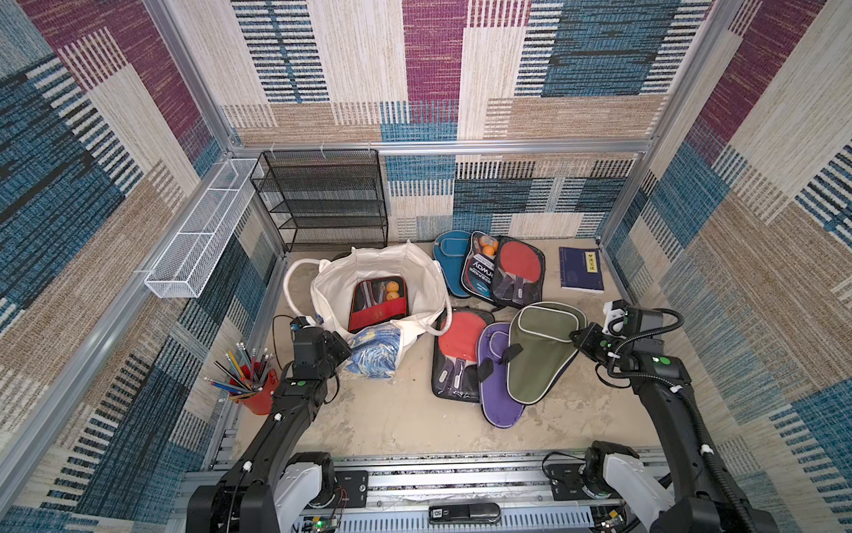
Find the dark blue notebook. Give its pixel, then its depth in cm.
(581, 268), 113.8 cm
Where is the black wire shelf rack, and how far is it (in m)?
(326, 198), 1.111 m
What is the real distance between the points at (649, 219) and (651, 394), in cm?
67.6
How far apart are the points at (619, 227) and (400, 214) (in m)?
0.77
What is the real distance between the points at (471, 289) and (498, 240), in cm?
24.4
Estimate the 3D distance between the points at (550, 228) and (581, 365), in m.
0.52
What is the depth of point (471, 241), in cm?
113.2
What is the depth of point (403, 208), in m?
1.15
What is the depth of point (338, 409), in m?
0.87
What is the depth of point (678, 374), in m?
0.54
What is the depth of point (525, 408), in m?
0.85
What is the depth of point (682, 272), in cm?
88.6
